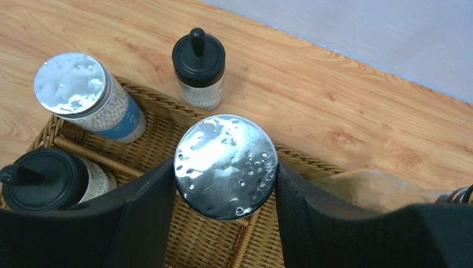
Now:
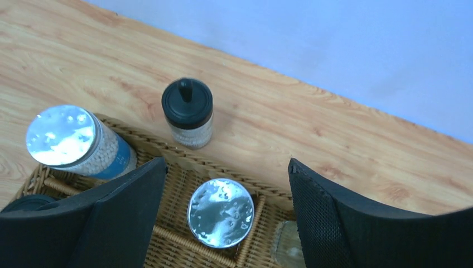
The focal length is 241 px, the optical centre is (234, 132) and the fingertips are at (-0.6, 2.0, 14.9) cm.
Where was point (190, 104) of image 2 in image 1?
[202, 59]
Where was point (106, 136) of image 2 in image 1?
[116, 91]
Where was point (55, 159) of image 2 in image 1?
[64, 108]
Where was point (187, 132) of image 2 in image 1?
[198, 90]
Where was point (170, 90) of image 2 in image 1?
[182, 43]
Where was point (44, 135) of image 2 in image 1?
[52, 82]
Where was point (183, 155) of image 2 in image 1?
[194, 115]
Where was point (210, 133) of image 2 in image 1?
[220, 95]
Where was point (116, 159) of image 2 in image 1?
[126, 116]
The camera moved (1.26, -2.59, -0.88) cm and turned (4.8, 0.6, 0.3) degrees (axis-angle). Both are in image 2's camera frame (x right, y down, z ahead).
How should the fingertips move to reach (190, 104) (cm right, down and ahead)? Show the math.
Same point in image 1: (202, 59)
Lens distortion: small
Without the rotation = (202, 59) rotated by (-4.8, -0.6, -0.3) degrees = (200, 81)
Shift in y = 81 - 104 = -23 px
Pixels from centre = 81 - 132 = -51 px
Depth = (focal length · move down - pixels from centre · move ahead) / shift = (241 · (-2.59) - (-51) · (-0.88)) / (-23) = (-624.19 - 44.88) / (-23) = -669.07 / (-23) = 29.1 cm
Right of the camera = (x - centre x) · depth / focal length = (190 - 234) · 29.1 / 241 = -5.3 cm
Down from the camera = (y - centre y) · depth / focal length = (104 - 132) · 29.1 / 241 = -3.4 cm
From the fingertips = (right, down, depth) - fingertips = (-5.3, -3.4, 29.1) - (-0.6, 2.0, 14.9) = (-4.7, -5.4, 14.2) cm
Would closing now pinch that exact spot? no
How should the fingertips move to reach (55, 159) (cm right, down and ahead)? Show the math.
Same point in image 1: (64, 108)
Lens distortion: small
Without the rotation = (64, 108) rotated by (-4.8, -0.6, -0.3) degrees = (61, 129)
Shift in y = 129 - 159 = -30 px
Pixels from centre = 129 - 132 = -3 px
Depth = (focal length · move down - pixels from centre · move ahead) / shift = (241 · (-2.59) - (-3) · (-0.88)) / (-30) = (-624.19 - 2.64) / (-30) = -626.83 / (-30) = 20.9 cm
Right of the camera ≈ -15.7 cm
Down from the camera ≈ 2.4 cm
From the fingertips = (right, down, depth) - fingertips = (-15.7, 2.4, 20.9) - (-0.6, 2.0, 14.9) = (-15.1, 0.4, 6.0) cm
Would closing now pinch that exact spot? no
